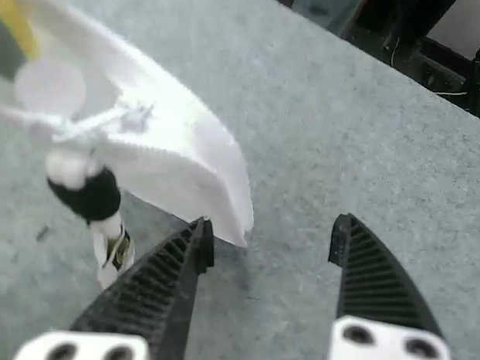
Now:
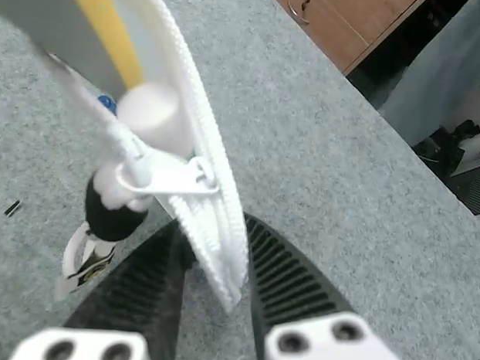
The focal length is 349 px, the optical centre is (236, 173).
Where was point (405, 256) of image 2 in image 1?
[436, 192]
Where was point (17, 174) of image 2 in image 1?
[40, 204]
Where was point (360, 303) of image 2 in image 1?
[397, 248]
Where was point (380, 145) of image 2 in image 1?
[384, 89]
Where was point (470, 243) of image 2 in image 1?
out of view
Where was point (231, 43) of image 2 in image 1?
[208, 33]
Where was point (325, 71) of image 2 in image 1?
[309, 33]
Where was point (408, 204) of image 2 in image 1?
[428, 139]
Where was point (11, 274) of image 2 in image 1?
[55, 293]
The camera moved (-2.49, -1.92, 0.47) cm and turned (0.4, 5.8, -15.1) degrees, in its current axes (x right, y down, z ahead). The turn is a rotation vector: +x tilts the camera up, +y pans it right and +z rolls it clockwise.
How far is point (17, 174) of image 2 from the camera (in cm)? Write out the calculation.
Same point in image 1: (40, 204)
Lens distortion: small
Corrected for the turn = (40, 204) rotated by (-0.4, -5.8, 15.1) degrees = (-11, 148)
Parallax in x = -11 - 17 = -28 px
Pixels from centre = -11 - 236 = -247 px
Depth = (focal length * move right - pixels from centre * move ahead) / parallax = (349 * (-2.49) - (-247) * 0.47) / (-28) = (-869.01 - (-116.09)) / (-28) = -752.92 / (-28) = 26.9 cm
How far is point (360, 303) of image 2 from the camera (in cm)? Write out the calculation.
Same point in image 1: (397, 248)
Lens distortion: small
Corrected for the turn = (397, 248) rotated by (-0.4, -5.8, 15.1) degrees = (332, 281)
Parallax in x = 332 - 360 = -28 px
Pixels from centre = 332 - 236 = 96 px
Depth = (focal length * move right - pixels from centre * move ahead) / parallax = (349 * (-2.49) - 96 * 0.47) / (-28) = (-869.01 - 45.12) / (-28) = -914.13 / (-28) = 32.6 cm
